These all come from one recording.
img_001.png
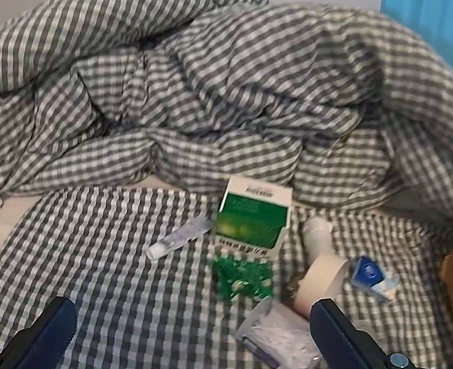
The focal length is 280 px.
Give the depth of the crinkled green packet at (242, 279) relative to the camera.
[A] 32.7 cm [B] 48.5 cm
A
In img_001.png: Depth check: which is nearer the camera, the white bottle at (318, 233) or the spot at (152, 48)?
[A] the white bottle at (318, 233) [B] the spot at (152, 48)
A
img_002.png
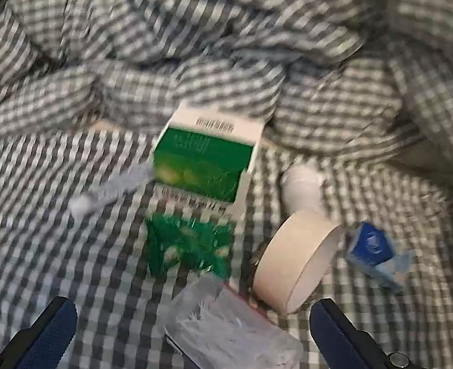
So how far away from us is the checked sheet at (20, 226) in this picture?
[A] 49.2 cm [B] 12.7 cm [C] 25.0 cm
C
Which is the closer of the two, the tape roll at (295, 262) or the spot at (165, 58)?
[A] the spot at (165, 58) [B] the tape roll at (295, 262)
B
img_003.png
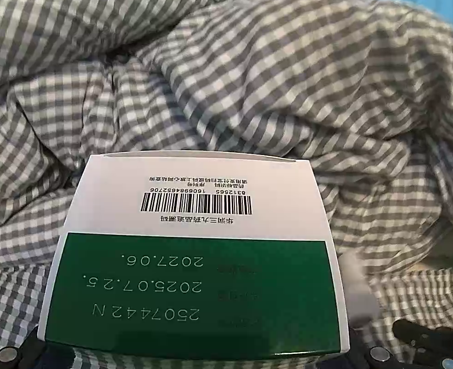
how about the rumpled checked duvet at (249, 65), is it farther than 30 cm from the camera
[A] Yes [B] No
B
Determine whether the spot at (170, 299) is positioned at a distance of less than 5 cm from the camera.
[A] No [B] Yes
A
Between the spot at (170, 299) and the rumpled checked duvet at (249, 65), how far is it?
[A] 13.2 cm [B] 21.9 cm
B
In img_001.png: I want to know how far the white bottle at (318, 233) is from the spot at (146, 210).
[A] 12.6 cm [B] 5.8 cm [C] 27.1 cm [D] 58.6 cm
C
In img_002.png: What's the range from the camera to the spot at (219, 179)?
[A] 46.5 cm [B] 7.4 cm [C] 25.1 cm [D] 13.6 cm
C
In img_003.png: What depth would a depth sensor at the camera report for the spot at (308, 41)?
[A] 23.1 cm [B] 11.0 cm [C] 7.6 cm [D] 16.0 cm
A
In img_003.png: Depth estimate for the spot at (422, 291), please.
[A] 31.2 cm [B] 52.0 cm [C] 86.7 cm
A
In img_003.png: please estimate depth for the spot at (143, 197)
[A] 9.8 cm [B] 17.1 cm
A
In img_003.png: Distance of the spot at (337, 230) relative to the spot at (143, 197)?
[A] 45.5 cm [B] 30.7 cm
B
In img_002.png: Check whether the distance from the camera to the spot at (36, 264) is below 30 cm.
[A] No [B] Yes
B
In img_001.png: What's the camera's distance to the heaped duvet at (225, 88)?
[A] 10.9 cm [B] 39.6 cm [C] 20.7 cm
B
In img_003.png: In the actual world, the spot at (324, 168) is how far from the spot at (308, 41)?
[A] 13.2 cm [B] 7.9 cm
A
